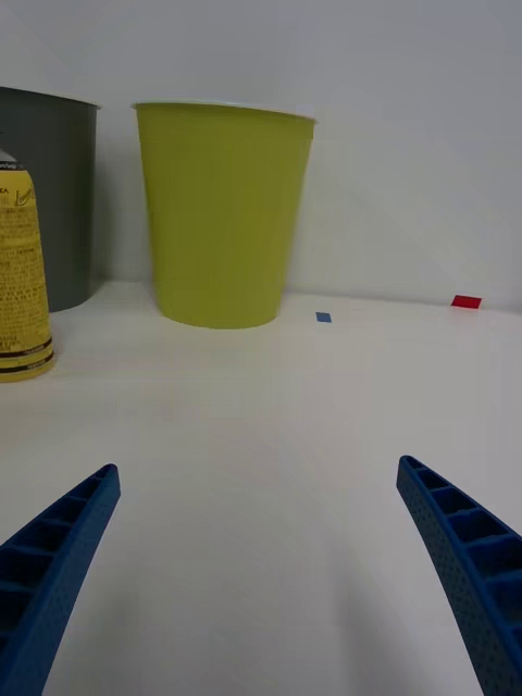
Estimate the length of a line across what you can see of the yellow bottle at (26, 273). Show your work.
Physical size ≈ 16.4 cm
Edges: (26, 171), (26, 378)
Apparent size = 378 − 171 = 207 px
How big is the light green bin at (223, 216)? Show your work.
Physical size ≈ 23.0 cm
Edges: (211, 327), (224, 104)
Apparent size = √((224 − 211)² + (327 − 104)²) = 223 px
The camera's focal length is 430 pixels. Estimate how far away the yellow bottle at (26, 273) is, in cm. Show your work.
Distance from the camera = focal length × physical size / apparent size = 430 × 16.4 / 207 = 34.1 cm
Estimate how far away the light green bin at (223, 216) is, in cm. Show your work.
Distance from the camera = focal length × physical size / apparent size = 430 × 23.0 / 223 = 44.3 cm
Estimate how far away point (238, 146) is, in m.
0.41
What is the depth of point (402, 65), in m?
0.54
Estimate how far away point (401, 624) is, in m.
0.19
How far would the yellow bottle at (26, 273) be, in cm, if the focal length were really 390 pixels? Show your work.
Distance from the camera = focal length × physical size / apparent size = 390 × 16.4 / 207 = 30.9 cm
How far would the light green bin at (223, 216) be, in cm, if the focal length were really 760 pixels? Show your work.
Distance from the camera = focal length × physical size / apparent size = 760 × 23.0 / 223 = 78.4 cm
